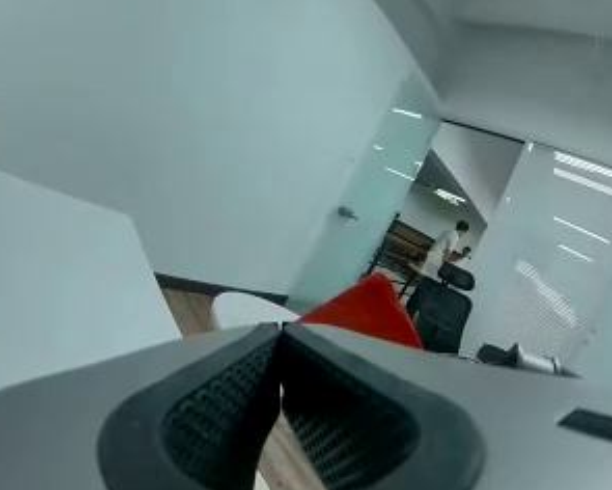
How much depth separates the watermelon @ (357, 312) from the spot at pixel (15, 119)? A rough figure will do. Write numbers in words. Three feet.
What's the camera depth reading for the spot at pixel (200, 235)? A rough figure will do. Write numbers in words. Six feet.
Tell me how much more distant the spot at pixel (521, 250) is than the spot at pixel (21, 360). A rough figure will do. Write numbers in words. Seven feet.
The spot at pixel (320, 23) — depth? A rough figure will do. Write numbers in words. Six feet.
So how far away from us is the spot at pixel (530, 214) in this picture? A rough figure will do. Write numbers in words. Eight feet.
From where this photo was taken, how far away is the spot at pixel (328, 219)? A rough figure will do. Write numbers in words. Nine feet.
